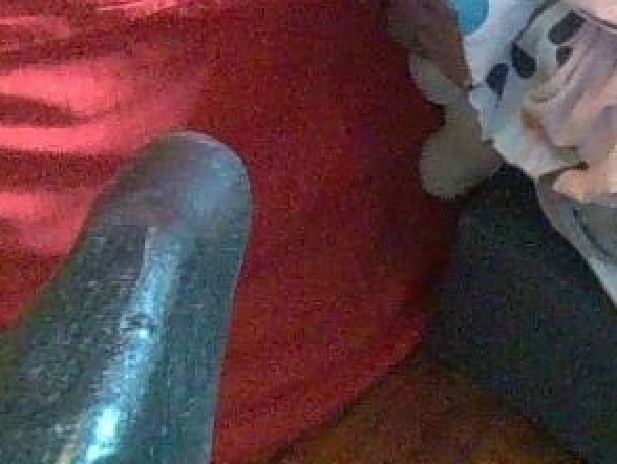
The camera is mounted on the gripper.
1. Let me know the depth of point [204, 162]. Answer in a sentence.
Along the camera's viewing axis, point [204, 162] is 9.4 centimeters out.
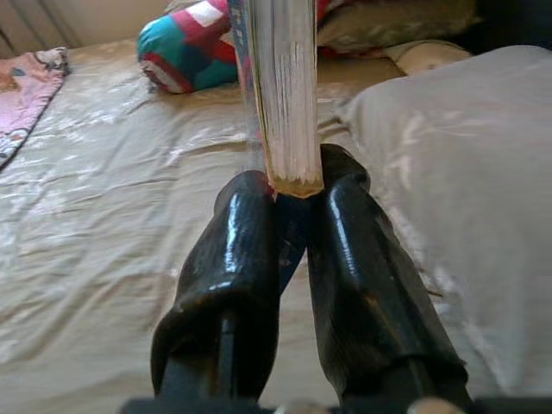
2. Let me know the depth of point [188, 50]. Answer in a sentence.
Along the camera's viewing axis, point [188, 50] is 85.5 centimeters out.
